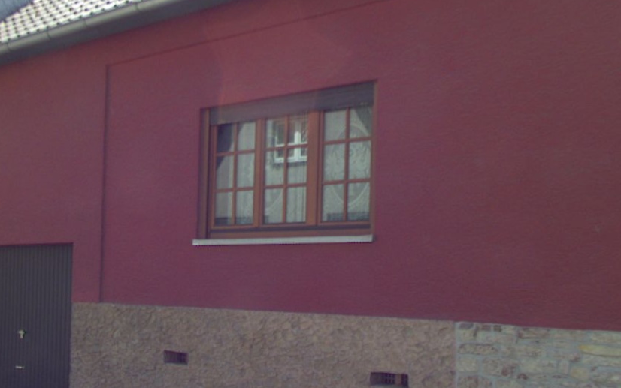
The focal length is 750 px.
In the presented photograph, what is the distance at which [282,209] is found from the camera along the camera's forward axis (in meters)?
8.30

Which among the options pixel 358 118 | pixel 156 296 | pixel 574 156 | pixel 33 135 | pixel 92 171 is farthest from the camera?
pixel 33 135

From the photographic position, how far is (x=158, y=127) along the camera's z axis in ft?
28.9

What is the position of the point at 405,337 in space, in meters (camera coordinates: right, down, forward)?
(0.85, 1.27, 6.88)

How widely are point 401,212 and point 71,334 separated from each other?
490cm

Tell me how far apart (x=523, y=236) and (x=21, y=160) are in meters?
6.66

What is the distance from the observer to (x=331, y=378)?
7208mm

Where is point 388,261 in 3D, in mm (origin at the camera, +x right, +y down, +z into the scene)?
(703, 612, 7096)

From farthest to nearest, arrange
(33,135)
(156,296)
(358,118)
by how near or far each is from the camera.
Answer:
(33,135) → (156,296) → (358,118)

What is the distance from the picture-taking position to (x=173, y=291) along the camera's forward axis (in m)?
8.37

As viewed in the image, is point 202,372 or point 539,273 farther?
point 202,372

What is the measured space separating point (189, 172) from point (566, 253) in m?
4.05

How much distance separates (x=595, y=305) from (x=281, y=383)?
9.76 feet

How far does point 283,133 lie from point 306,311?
6.73 feet

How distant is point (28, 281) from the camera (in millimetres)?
9967

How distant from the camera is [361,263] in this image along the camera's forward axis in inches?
284

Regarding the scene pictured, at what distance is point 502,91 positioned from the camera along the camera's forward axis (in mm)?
6746

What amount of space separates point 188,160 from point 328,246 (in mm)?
2044

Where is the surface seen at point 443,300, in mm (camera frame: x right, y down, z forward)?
(1156, 923, 6789)

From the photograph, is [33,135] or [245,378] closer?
[245,378]

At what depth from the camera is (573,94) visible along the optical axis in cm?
644

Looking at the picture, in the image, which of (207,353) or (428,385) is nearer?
(428,385)

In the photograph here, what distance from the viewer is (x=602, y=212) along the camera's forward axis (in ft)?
20.5
